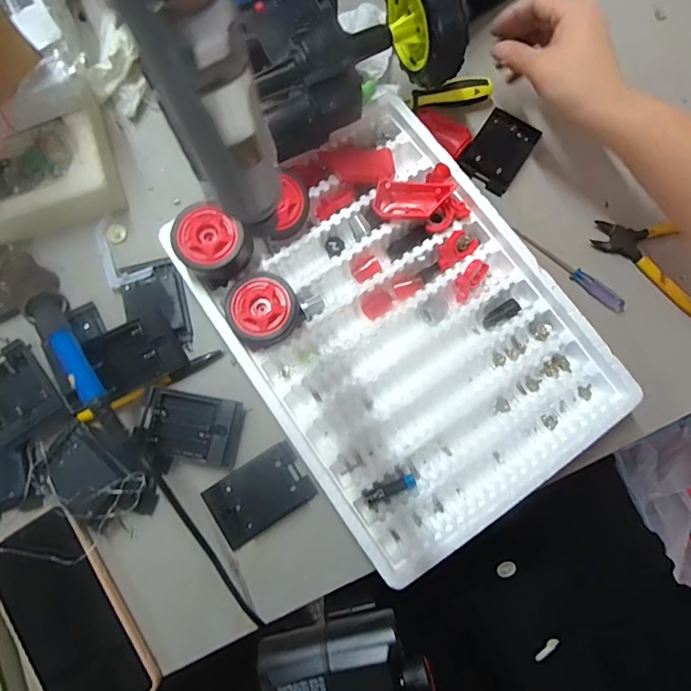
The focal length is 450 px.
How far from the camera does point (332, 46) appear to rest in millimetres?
340

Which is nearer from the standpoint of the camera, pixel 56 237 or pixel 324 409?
pixel 324 409

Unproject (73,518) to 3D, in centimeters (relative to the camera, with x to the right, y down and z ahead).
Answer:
(-21.5, 13.7, 35.9)

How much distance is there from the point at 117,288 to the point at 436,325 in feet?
0.935

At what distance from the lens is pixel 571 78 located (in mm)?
358

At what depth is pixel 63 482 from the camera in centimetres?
35.5

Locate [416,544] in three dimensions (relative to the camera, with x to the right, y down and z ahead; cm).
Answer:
(5.5, 15.5, 35.2)

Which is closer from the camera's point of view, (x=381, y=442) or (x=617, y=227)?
(x=381, y=442)

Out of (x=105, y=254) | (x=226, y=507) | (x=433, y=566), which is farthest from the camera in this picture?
(x=105, y=254)

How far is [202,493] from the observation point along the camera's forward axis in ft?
1.230

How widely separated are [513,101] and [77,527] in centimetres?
56.1

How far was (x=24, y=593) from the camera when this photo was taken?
0.355 metres

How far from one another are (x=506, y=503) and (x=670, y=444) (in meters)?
0.358

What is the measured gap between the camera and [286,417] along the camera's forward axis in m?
0.356

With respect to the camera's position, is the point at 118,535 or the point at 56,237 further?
the point at 56,237

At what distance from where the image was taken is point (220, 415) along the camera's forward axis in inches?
15.00

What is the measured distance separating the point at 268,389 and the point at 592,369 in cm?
26.9

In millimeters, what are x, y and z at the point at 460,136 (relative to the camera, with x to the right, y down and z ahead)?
(112, -204, 441)

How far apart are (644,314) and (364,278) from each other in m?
0.261

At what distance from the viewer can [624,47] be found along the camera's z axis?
19.19 inches

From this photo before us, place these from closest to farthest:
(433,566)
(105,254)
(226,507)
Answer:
(433,566)
(226,507)
(105,254)

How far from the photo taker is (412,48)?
382 mm

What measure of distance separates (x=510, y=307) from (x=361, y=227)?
0.487 ft
